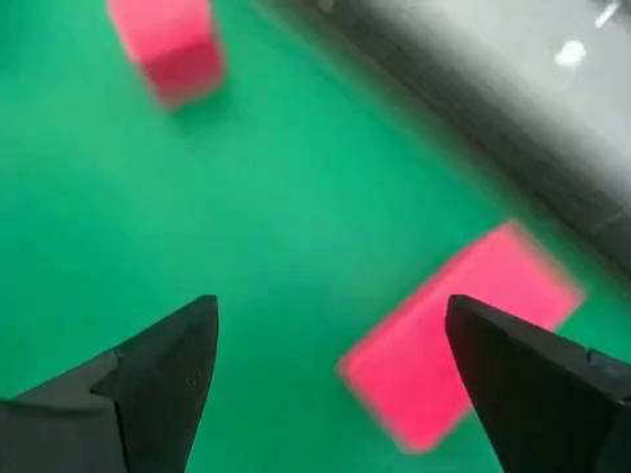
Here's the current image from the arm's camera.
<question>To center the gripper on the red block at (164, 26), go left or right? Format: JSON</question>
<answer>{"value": "left"}</answer>
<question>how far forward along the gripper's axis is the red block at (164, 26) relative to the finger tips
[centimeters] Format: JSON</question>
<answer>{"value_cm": 5.9}</answer>
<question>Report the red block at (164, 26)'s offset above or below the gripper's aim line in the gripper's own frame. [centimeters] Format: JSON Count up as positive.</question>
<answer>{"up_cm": 7.2}</answer>
